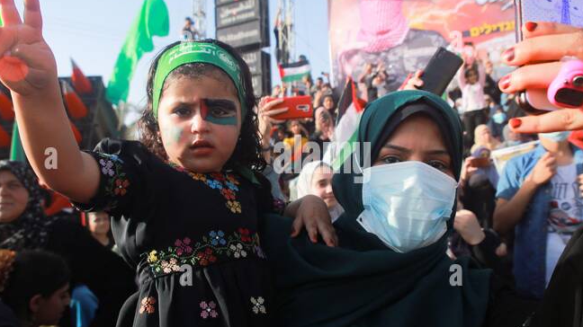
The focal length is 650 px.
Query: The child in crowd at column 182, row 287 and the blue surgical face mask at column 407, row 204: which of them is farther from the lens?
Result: the blue surgical face mask
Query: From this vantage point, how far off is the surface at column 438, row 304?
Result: ~914mm
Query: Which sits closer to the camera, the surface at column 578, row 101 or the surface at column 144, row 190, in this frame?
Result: the surface at column 578, row 101
